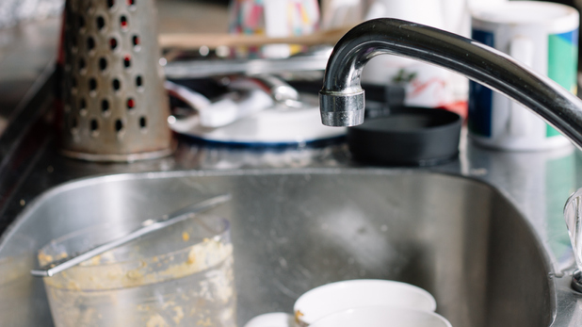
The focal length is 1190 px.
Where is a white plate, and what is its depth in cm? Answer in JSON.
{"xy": [266, 127], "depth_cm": 95.0}
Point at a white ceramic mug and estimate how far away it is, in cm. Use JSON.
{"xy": [532, 50], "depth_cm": 90.0}
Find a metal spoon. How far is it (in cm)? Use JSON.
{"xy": [133, 236], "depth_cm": 81.3}
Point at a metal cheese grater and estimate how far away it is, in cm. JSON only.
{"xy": [111, 59], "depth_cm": 88.5}
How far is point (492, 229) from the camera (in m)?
0.857
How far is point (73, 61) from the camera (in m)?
0.894
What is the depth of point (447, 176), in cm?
88.3
